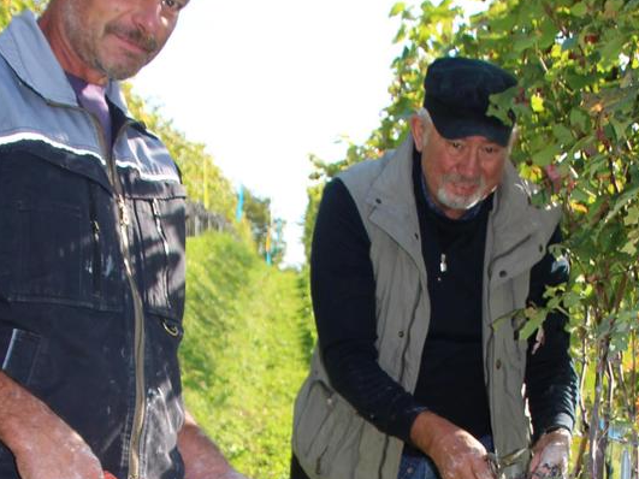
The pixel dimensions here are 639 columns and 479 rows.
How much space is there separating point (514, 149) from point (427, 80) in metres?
0.56

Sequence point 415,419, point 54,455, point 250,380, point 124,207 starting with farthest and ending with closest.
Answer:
1. point 250,380
2. point 415,419
3. point 124,207
4. point 54,455

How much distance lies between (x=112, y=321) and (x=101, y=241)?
0.48 ft

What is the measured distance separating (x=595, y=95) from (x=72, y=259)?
112cm

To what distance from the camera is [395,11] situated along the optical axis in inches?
211

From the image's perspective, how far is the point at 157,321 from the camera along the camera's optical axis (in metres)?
2.01

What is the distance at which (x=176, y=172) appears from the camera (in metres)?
2.26

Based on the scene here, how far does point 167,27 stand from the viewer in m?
1.98

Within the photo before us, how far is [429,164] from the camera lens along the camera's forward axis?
8.69 feet

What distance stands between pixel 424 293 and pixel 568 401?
48 cm

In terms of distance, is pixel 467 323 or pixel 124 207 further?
pixel 467 323

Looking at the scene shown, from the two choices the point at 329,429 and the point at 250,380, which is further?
the point at 250,380

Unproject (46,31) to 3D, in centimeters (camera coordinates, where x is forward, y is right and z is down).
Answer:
(203, -53, -40)

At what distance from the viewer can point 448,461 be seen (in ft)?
7.68

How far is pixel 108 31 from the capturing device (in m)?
1.94

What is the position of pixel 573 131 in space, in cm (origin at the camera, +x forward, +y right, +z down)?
(251, 61, -26)

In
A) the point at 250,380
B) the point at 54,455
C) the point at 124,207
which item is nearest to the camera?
the point at 54,455

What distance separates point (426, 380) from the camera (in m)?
2.65

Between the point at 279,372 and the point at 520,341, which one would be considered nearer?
the point at 520,341

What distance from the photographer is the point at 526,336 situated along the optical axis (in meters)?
2.47

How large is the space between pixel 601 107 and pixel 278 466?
6125 millimetres

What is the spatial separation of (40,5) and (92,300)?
982 cm

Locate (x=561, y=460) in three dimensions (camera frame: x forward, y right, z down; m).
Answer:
(2.54, 0.60, 0.54)
